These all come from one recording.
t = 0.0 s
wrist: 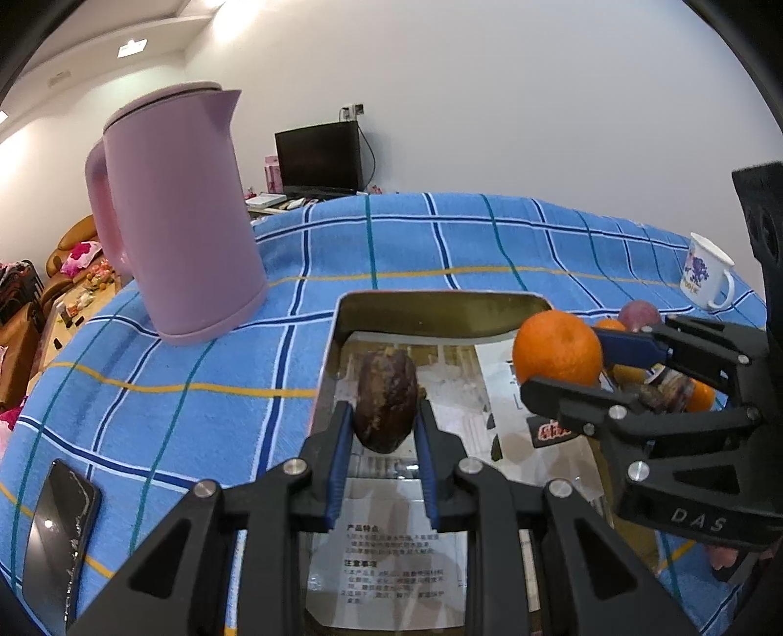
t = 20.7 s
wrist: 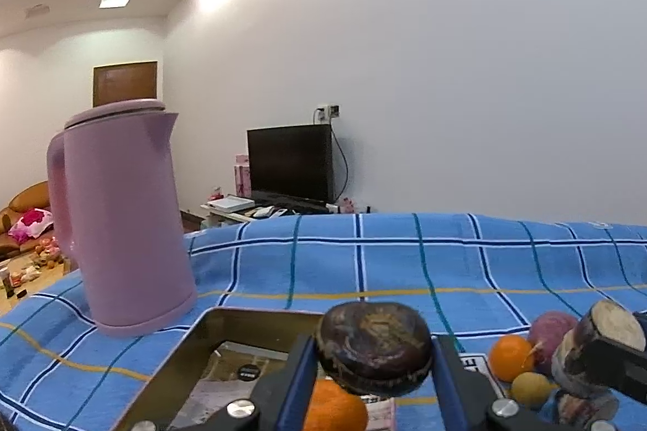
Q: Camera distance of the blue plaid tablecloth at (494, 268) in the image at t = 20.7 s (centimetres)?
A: 40.6
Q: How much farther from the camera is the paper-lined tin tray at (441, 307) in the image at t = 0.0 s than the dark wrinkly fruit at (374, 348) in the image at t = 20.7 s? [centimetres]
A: 10.1
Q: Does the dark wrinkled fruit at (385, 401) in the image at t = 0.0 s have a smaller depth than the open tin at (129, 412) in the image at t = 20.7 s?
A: Yes
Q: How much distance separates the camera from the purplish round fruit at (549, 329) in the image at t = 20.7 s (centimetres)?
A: 23.3
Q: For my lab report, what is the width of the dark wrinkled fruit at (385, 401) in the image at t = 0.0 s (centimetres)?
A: 2.1
